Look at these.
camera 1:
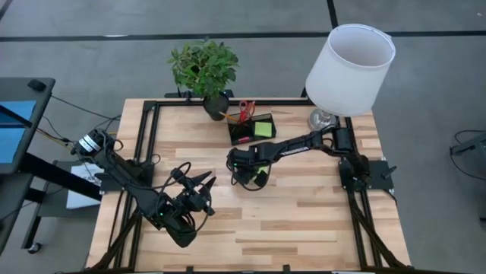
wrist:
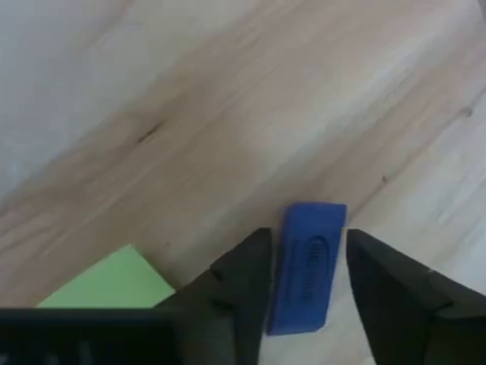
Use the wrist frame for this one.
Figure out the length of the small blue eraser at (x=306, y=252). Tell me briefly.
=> Best guess, 44mm.
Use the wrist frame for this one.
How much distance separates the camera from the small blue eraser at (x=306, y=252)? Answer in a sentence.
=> It's about 101mm away.
